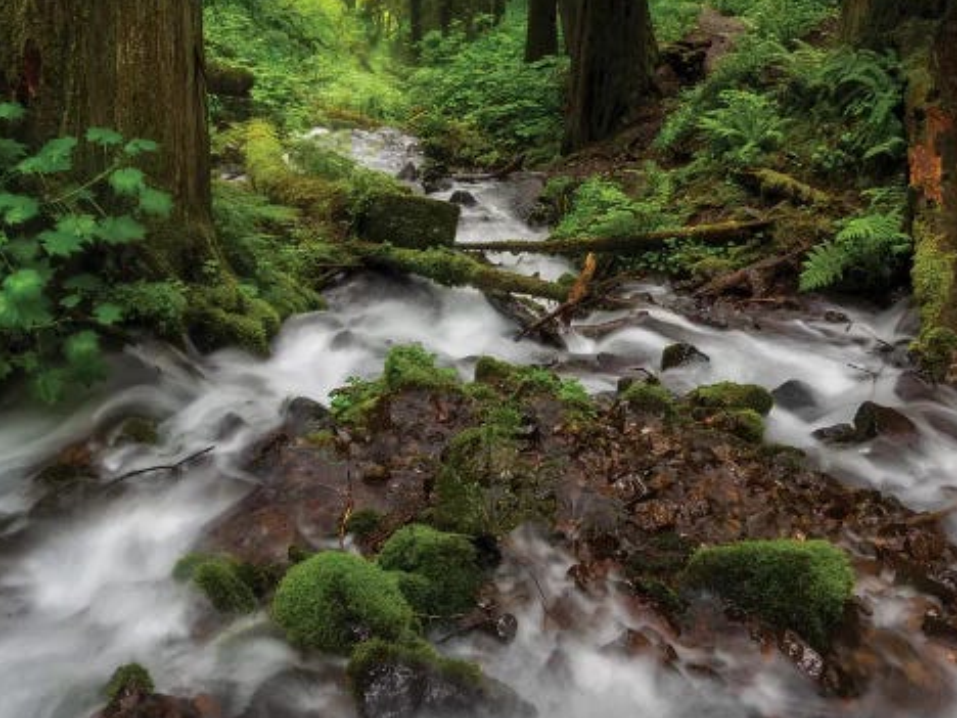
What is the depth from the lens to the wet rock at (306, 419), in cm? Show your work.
Edge pixels: (281, 415), (331, 415)
Real size parallel to the image plane ≈ 24.2 cm
Apparent size = 331 − 281 = 50 px
Focal length ≈ 800 px
Depth = focal length × real size / apparent size = 800 × 24.2 / 50 = 387.2 cm
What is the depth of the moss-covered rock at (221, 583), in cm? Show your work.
Edge pixels: (177, 564), (261, 601)
Real size parallel to the image plane ≈ 32.3 cm
Apparent size = √((261 − 177)² + (601 − 564)²) = 92 px
Depth = focal length × real size / apparent size = 800 × 32.3 / 92 = 280.9 cm
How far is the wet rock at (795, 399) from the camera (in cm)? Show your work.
Edge pixels: (772, 390), (817, 413)
Real size parallel to the image plane ≈ 26.4 cm
Apparent size = √((817 − 772)² + (413 − 390)²) = 51 px
Depth = focal length × real size / apparent size = 800 × 26.4 / 51 = 414.1 cm
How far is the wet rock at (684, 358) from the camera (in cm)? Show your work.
Edge pixels: (659, 365), (708, 356)
Real size parallel to the image plane ≈ 28.4 cm
Apparent size = √((708 − 659)² + (365 − 356)²) = 50 px
Depth = focal length × real size / apparent size = 800 × 28.4 / 50 = 454.4 cm
